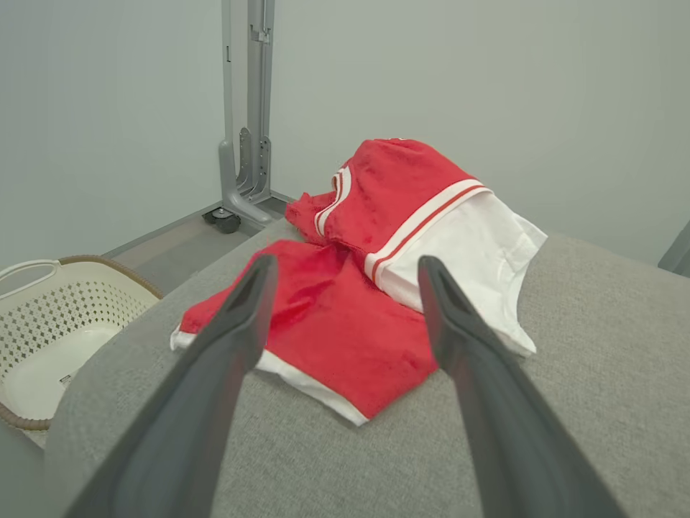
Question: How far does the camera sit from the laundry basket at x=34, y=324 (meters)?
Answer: Approx. 0.612 metres

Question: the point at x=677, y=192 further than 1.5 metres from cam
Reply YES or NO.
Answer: NO

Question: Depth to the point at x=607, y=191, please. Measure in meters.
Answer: Approx. 0.672 metres

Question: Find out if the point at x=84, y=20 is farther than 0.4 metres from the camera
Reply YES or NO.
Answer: YES

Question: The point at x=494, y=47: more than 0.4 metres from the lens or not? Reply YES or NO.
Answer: YES

